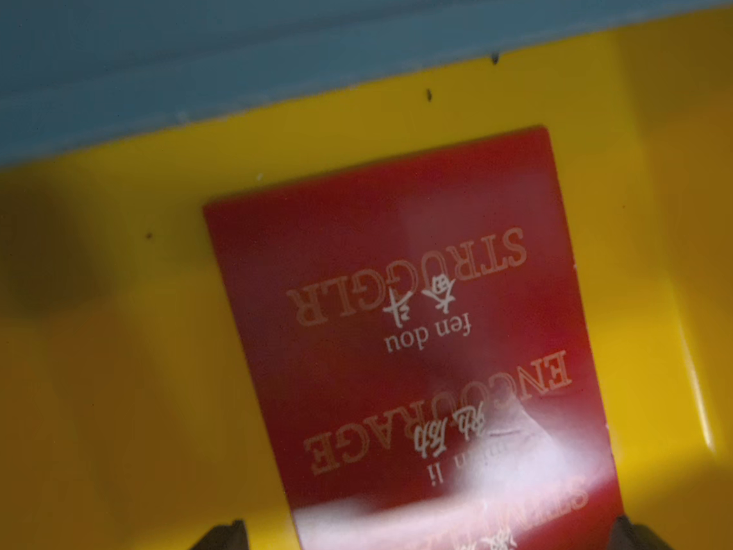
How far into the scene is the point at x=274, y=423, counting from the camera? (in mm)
Approximately 122 mm.
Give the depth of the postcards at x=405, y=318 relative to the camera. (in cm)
I'd say 12.3 cm.
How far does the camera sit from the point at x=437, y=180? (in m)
Roughly 0.122 m.
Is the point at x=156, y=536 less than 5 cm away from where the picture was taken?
no
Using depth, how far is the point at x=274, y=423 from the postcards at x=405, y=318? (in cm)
approx 4.6 cm
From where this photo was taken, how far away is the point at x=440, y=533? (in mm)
Roughly 125 mm.
